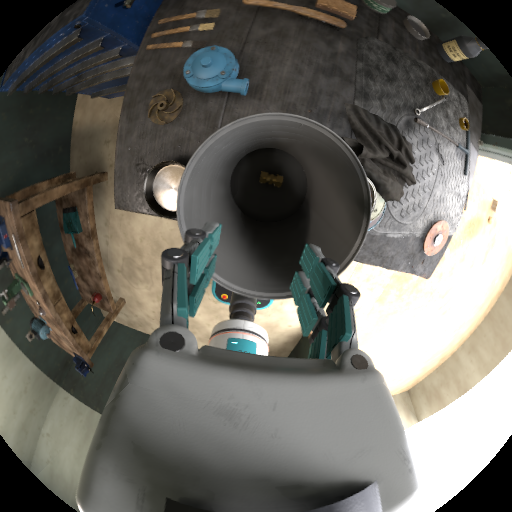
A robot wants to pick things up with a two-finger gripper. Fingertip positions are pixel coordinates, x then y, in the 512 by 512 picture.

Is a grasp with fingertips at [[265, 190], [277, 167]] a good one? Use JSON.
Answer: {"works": false, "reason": "blocked"}

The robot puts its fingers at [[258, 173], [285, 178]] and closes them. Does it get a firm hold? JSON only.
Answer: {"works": true}

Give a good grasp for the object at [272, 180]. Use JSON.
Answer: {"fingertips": [[258, 174], [283, 182]]}

